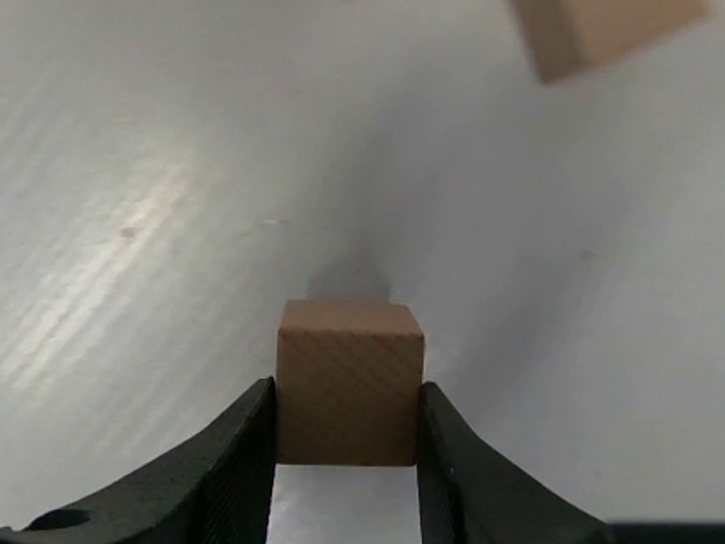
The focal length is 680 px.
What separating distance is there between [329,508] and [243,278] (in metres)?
0.07

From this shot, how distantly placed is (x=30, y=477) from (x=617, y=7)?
186 mm

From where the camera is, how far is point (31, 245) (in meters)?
0.17

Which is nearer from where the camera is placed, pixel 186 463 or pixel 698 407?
pixel 186 463

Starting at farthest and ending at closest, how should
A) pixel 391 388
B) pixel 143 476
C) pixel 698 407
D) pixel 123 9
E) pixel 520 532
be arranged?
1. pixel 698 407
2. pixel 123 9
3. pixel 391 388
4. pixel 143 476
5. pixel 520 532

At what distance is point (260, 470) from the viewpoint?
0.12 metres

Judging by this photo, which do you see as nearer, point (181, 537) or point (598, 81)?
point (181, 537)

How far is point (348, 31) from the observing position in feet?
0.56

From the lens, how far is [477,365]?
18.6cm

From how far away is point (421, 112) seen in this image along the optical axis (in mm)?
176

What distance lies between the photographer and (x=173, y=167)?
0.564ft

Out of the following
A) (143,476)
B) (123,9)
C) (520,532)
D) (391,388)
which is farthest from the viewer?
(123,9)

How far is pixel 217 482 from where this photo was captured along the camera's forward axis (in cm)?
9.0

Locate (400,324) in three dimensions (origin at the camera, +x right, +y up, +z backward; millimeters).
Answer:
(8, -12, -150)

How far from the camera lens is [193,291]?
17.6 centimetres

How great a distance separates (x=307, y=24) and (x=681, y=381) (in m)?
0.14

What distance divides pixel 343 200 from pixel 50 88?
0.08m

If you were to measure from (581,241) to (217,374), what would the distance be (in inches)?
4.13

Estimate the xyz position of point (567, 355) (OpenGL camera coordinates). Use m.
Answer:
(0.058, -0.024, -0.188)

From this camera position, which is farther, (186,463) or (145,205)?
(145,205)

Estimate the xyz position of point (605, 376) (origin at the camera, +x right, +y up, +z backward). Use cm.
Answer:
(6.9, -3.0, -19.0)

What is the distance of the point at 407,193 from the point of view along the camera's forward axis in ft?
0.58

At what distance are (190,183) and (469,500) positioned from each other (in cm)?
11.9
